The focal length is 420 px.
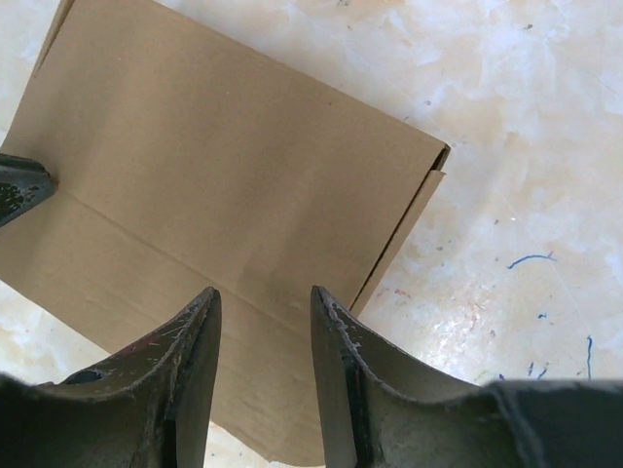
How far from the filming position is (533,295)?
0.684 ft

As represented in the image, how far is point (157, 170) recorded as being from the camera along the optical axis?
0.18m

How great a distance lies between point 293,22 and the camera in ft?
0.71

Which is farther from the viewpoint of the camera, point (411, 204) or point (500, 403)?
point (411, 204)

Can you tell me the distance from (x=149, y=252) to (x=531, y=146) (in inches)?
7.13

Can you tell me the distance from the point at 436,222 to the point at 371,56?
89mm

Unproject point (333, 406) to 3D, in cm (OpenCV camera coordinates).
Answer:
(0.5, 3.8, 9.3)

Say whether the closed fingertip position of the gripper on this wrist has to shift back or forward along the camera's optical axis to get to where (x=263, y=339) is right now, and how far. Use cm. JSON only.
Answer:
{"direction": "forward", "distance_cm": 2.2}

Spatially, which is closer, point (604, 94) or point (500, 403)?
point (500, 403)

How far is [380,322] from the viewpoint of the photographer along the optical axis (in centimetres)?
21.9

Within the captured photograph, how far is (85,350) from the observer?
0.24m

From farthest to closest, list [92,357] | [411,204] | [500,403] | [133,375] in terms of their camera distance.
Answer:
1. [92,357]
2. [411,204]
3. [133,375]
4. [500,403]

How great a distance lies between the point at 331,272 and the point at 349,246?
13mm

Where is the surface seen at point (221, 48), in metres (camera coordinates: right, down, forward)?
(-0.038, -0.078, 0.175)

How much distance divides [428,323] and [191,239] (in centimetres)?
12.4

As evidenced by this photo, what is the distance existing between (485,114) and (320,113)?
0.289 feet

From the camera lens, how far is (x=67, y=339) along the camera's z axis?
0.802ft

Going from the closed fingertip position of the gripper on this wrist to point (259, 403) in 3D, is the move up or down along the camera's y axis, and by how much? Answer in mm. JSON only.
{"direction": "down", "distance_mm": 47}

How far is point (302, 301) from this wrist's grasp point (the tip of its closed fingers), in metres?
0.03

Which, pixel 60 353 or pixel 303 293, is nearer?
pixel 303 293

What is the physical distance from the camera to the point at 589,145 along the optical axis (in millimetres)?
202

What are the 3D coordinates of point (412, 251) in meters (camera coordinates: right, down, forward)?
(0.050, 0.009, 0.215)

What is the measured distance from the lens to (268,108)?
171 mm

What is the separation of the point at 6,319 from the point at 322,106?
238 millimetres

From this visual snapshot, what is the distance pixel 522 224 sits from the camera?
0.21m

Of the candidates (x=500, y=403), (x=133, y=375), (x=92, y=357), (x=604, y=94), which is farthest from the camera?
(x=92, y=357)

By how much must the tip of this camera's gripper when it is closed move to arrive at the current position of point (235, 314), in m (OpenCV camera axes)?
(-0.015, 0.012, 0.023)
